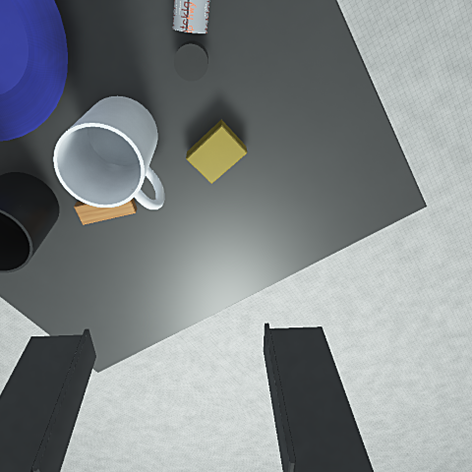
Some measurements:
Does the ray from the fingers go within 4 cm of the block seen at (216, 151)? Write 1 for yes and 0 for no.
0
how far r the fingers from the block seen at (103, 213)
41.1 cm
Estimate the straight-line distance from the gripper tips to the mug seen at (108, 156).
39.4 cm
